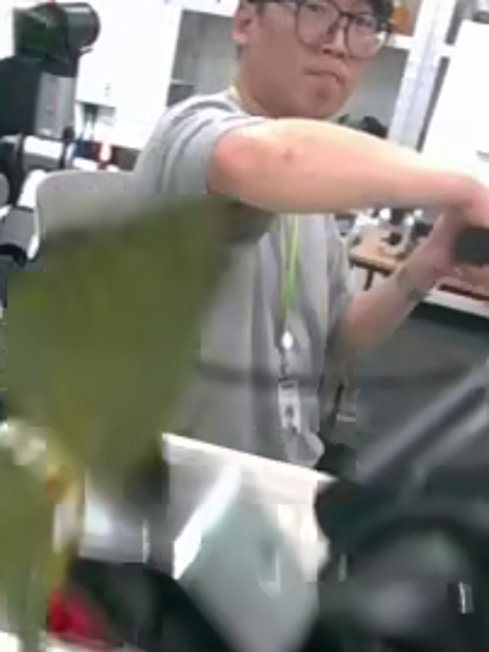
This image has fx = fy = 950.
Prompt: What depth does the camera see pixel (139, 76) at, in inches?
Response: 122.5 in

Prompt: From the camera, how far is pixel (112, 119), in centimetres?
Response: 312.5 cm

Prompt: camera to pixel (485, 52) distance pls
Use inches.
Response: 113.6 in

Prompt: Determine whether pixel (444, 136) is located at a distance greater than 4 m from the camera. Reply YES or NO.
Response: NO

